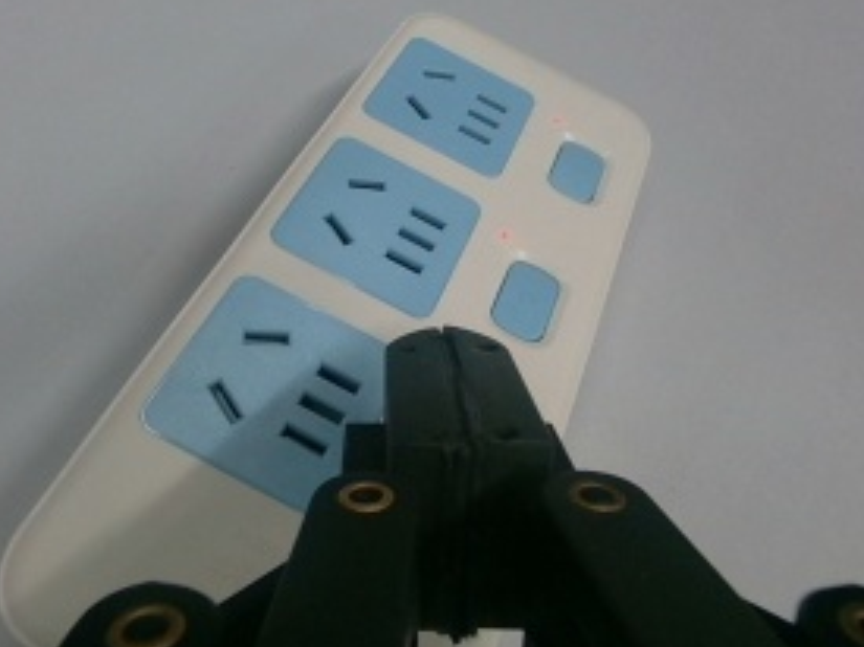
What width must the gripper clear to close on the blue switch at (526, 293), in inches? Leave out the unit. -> 0.5
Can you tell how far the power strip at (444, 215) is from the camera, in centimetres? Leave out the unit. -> 14.2
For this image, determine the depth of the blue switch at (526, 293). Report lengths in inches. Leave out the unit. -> 5.4
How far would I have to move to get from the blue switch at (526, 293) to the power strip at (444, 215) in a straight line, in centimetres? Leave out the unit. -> 2.3
